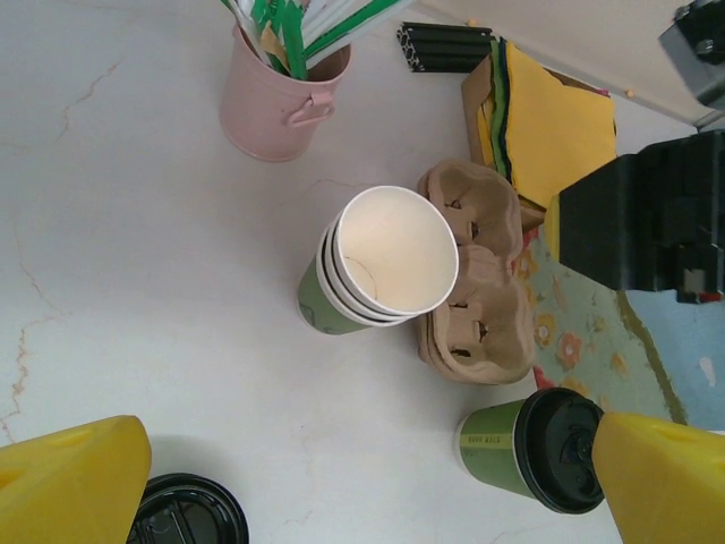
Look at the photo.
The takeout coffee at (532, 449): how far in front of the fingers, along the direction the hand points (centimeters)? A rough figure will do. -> around 16cm
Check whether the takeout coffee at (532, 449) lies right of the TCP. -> yes
